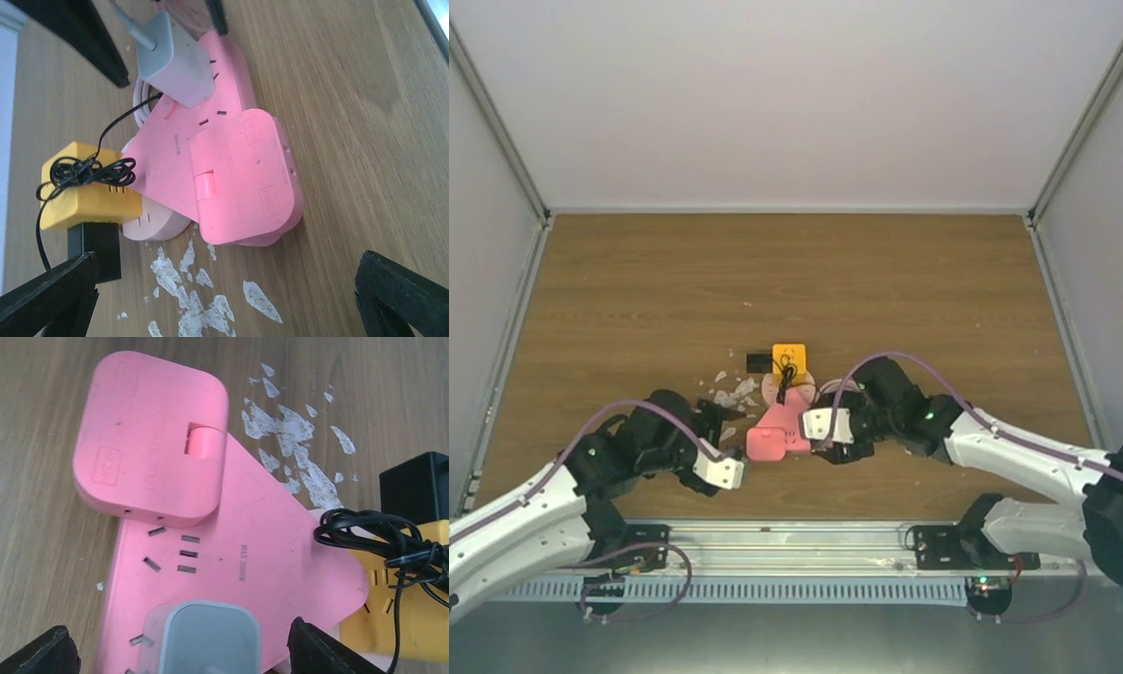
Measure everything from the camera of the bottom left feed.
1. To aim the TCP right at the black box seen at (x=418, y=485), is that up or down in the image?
Up.
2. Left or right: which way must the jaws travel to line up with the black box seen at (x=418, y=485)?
Right.
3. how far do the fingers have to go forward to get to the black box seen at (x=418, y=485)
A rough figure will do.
4 in.
